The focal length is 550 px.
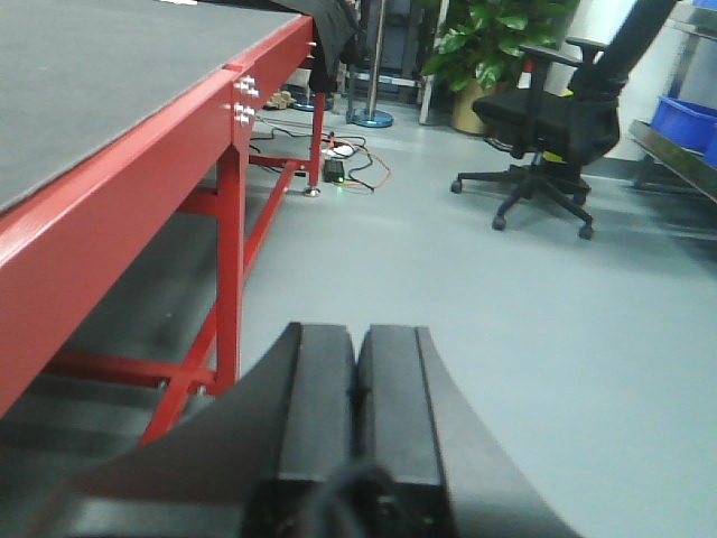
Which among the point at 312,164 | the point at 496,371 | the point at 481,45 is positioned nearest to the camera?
the point at 496,371

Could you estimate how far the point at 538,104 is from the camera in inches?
89.99

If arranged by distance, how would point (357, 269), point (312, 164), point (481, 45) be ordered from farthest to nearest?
point (481, 45)
point (312, 164)
point (357, 269)

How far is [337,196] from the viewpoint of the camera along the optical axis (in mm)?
2512

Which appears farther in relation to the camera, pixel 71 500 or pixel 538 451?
pixel 538 451

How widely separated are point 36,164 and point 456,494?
1.429ft

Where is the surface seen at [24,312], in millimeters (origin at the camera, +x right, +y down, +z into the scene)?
(-202, 43, 346)

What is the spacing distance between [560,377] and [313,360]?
1606mm

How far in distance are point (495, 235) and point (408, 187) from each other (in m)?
0.550

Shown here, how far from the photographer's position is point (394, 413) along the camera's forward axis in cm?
9.1

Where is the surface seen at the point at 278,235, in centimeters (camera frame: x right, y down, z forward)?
(-26.4, -3.0, 209.5)

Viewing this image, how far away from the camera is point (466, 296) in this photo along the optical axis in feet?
6.131

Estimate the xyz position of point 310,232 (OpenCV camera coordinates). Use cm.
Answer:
(-14.4, -4.4, 214.8)

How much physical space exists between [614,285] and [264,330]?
1.337m

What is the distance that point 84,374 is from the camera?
1.168 meters

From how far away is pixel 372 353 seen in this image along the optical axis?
0.351 ft

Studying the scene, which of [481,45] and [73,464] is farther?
[481,45]

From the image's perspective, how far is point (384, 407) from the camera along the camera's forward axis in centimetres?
9.2

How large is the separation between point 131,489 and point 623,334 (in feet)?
6.453

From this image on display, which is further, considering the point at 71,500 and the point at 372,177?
the point at 372,177

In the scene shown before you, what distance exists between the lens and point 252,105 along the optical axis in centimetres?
83.4

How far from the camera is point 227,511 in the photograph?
6.2 cm

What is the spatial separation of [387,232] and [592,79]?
3.309 feet
